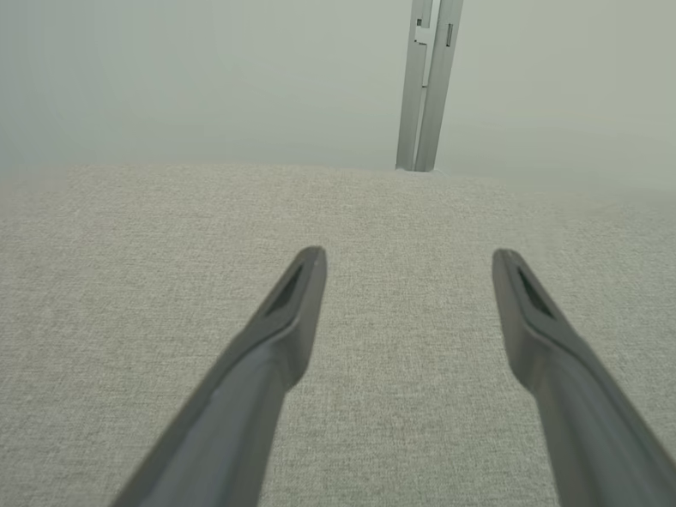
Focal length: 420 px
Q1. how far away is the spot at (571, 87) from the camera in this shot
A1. 27.6 in

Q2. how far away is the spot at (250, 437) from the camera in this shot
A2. 2.7 in

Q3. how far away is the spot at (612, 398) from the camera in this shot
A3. 2.5 in

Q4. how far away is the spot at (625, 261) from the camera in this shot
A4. 12.7 in

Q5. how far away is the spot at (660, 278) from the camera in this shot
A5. 12.0 in

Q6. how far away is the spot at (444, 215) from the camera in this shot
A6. 14.9 in

